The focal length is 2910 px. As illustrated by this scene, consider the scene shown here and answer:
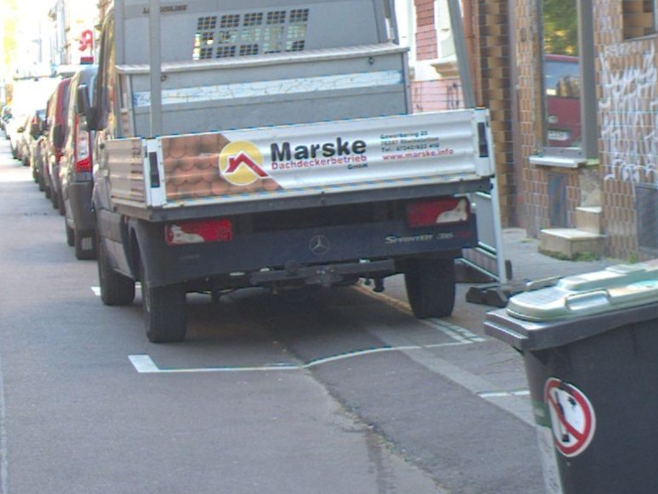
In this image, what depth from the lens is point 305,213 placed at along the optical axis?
19915 millimetres

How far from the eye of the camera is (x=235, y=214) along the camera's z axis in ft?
56.7

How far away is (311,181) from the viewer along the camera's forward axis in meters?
17.1

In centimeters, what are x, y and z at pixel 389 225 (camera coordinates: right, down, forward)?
(37, -13, 1754)

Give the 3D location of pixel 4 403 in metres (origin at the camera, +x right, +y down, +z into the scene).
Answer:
(-1.63, 0.78, 14.65)

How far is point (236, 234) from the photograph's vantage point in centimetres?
1731

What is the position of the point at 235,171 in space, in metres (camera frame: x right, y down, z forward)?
(-0.55, -0.44, 17.03)

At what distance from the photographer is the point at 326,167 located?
17.1 metres

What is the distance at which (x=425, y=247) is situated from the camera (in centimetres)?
1758

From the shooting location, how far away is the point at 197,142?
16970 mm

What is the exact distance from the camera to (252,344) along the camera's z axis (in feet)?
58.5

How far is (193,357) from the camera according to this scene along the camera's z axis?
17.1m
